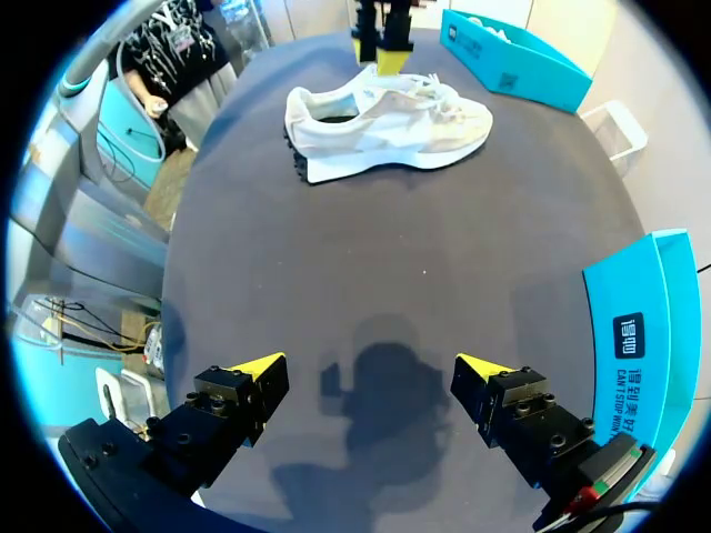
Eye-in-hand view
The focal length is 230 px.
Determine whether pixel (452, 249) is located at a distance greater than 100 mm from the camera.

Yes.

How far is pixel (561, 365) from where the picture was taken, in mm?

206 mm.

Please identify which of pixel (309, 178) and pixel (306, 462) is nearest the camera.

Pixel (306, 462).

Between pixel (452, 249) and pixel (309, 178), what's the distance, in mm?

197 mm.

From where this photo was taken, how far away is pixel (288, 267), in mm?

263 mm.

